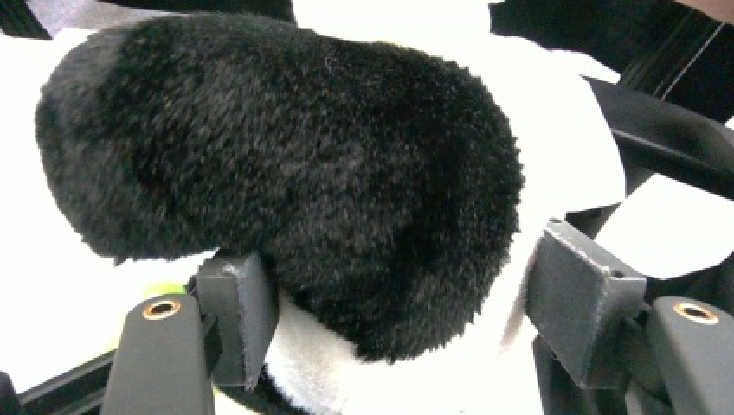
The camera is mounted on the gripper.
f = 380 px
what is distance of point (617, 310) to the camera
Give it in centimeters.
6.2 cm

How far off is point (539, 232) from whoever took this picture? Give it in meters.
0.081 m

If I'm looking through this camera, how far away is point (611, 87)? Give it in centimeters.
39.4 cm

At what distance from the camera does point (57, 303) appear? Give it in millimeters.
230 mm

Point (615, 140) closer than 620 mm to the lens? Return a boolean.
true

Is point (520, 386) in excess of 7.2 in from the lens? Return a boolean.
true

